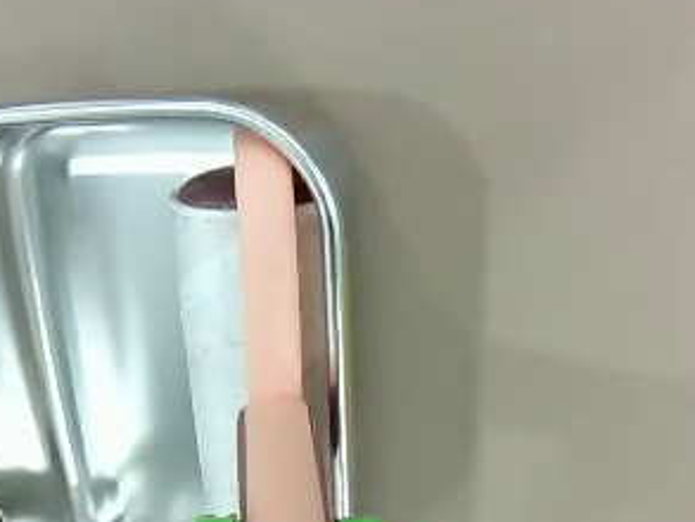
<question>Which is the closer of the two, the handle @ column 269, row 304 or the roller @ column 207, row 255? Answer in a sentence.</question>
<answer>Between the handle @ column 269, row 304 and the roller @ column 207, row 255, the one that comes first in depth is the handle.</answer>
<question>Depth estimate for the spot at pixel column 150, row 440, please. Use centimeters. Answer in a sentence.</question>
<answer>From the look of it, the spot at pixel column 150, row 440 is 28.0 centimetres from the camera.</answer>
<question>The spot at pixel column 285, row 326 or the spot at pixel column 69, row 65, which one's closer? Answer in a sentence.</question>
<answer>Measured from the camera, the closer of the spot at pixel column 69, row 65 and the spot at pixel column 285, row 326 is the spot at pixel column 285, row 326.</answer>
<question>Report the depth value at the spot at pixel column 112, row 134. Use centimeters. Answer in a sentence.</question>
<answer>Relative to the camera, the spot at pixel column 112, row 134 sits at a depth of 24.4 centimetres.</answer>
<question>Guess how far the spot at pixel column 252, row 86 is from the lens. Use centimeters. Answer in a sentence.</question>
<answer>Along the camera's viewing axis, the spot at pixel column 252, row 86 is 23.3 centimetres out.</answer>
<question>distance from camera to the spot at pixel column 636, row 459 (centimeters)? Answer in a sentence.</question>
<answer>The distance between the lens and the spot at pixel column 636, row 459 is 24.2 centimetres.</answer>
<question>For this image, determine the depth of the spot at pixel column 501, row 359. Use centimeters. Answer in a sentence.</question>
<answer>The depth of the spot at pixel column 501, row 359 is 24.3 centimetres.</answer>
